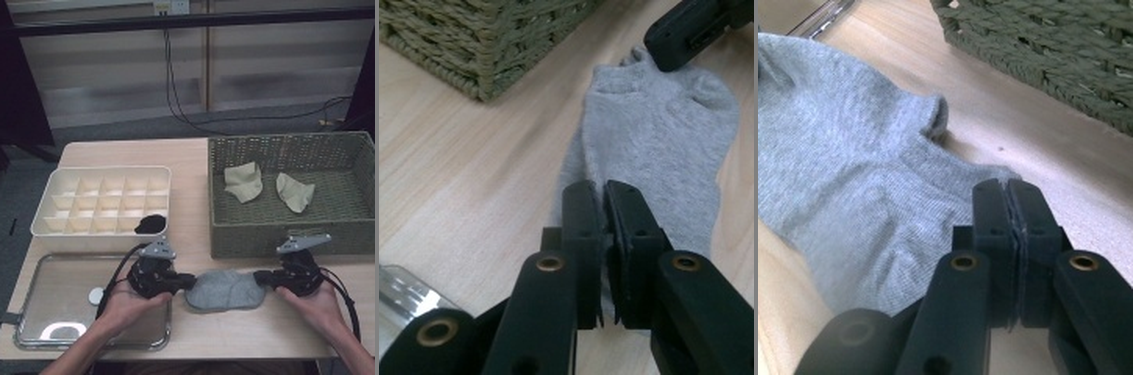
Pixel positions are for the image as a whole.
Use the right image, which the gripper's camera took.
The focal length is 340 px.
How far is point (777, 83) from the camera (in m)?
0.15
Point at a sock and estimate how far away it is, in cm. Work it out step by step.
Position in the image: (830, 157)
Edge pixels: (769, 226), (909, 92)
Span in the image = √((909 − 769)² + (226 − 92)²) = 194 px
Physical span ≈ 7.3 cm
Depth = focal length × physical span ÷ span in the image = 340 × 7.3 ÷ 194 = 12.8 cm
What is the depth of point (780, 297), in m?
0.13
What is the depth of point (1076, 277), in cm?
6.3
